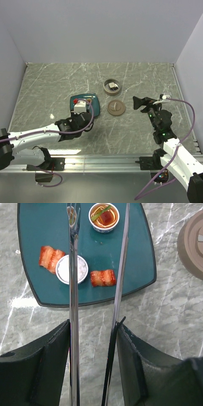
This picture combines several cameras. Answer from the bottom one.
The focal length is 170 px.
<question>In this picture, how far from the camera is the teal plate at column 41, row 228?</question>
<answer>0.239 m</answer>
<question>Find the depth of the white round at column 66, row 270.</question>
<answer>0.217 m</answer>
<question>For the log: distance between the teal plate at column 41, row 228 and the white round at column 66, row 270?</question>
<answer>0.081 m</answer>
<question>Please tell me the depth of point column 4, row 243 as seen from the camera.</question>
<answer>0.250 m</answer>
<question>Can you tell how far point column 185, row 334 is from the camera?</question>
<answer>0.250 m</answer>
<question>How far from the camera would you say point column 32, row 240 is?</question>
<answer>0.235 m</answer>
